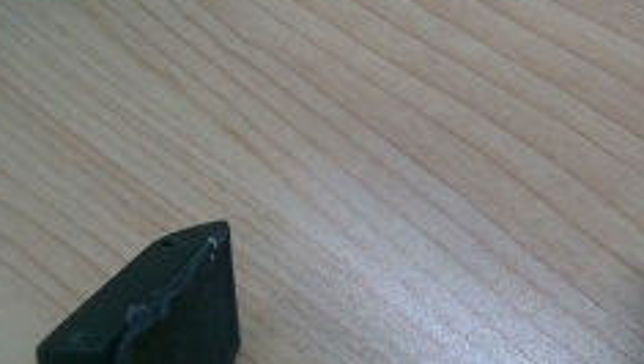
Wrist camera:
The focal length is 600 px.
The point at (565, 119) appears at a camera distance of 12 cm.
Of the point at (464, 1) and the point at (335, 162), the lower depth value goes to the point at (335, 162).
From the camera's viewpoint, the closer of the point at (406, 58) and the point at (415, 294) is the point at (415, 294).
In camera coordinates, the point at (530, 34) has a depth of 13 cm.
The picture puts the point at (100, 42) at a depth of 15 cm.
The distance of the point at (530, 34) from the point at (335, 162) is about 6 cm.
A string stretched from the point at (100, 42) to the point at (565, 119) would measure 11 cm.
